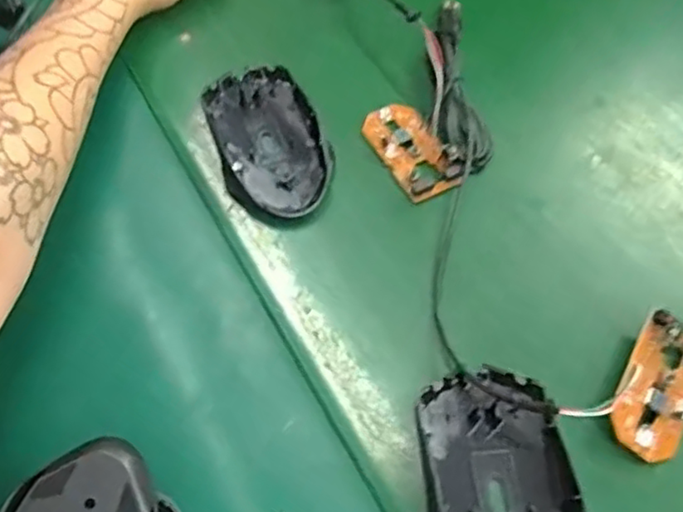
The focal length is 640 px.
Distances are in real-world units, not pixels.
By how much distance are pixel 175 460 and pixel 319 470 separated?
0.066 metres

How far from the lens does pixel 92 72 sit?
345 millimetres

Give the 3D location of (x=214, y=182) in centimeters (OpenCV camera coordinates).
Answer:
(-7.6, -4.3, 37.2)

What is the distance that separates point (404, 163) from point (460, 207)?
4.1 cm

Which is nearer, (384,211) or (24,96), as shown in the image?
(24,96)

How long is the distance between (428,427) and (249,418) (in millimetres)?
85

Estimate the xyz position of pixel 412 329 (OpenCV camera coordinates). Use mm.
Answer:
(37, 38, 341)

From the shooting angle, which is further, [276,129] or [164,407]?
[276,129]

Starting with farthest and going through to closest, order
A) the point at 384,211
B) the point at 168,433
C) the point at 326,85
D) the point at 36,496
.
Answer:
the point at 326,85 > the point at 384,211 > the point at 168,433 > the point at 36,496

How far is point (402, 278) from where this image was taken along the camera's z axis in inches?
14.08

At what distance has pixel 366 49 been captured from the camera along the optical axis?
45.1cm

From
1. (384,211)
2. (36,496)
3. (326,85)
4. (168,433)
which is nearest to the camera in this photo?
(36,496)

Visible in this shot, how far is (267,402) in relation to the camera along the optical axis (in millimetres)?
309

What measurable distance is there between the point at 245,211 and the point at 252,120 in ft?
0.222

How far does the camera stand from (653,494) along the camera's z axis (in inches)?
11.86

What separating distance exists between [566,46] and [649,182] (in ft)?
0.426

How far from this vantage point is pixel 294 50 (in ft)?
1.471

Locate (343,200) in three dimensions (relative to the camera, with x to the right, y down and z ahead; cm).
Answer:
(0.1, -3.3, 37.8)

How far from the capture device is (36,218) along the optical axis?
0.949 feet

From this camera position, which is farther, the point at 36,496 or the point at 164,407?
the point at 164,407

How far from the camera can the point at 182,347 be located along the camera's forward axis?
31.7 centimetres

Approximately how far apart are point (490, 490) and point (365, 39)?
0.308 metres

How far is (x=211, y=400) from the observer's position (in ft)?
0.996
